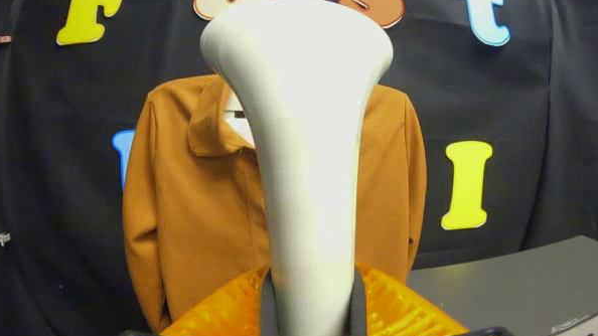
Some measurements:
range the dark grey cabinet seen at x=551, y=296 to the white steamer seen at x=309, y=150 ... 0.562 meters.
the jacket seen at x=188, y=200 depth ... 0.426 meters.
camera range to the white steamer seen at x=309, y=150 ... 0.113 meters.
the dark grey cabinet seen at x=551, y=296 z-depth ... 0.389 meters.
farther object (the spot at x=277, y=287 | the spot at x=87, y=75) ... The spot at x=87, y=75.
